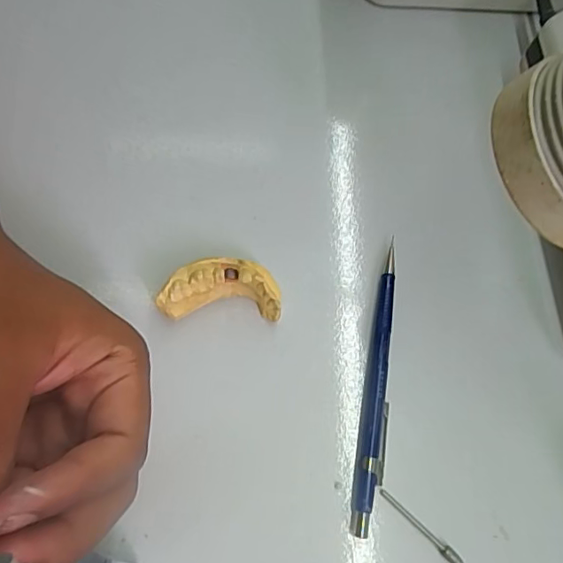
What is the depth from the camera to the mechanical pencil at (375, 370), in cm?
24.5
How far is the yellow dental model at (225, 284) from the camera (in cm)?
25.1
